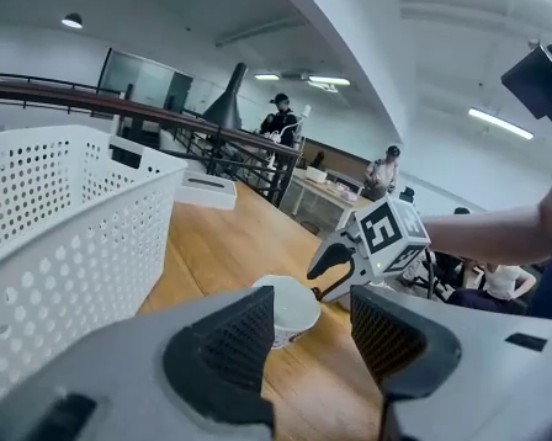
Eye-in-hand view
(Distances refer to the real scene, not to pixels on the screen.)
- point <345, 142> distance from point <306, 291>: 497 centimetres
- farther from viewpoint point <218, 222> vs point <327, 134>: Point <327, 134>
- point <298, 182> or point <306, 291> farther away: Point <298, 182>
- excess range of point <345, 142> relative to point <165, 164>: 412 centimetres
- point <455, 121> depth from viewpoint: 263 centimetres
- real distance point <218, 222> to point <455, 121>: 518 centimetres
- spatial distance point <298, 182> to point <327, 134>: 358 centimetres
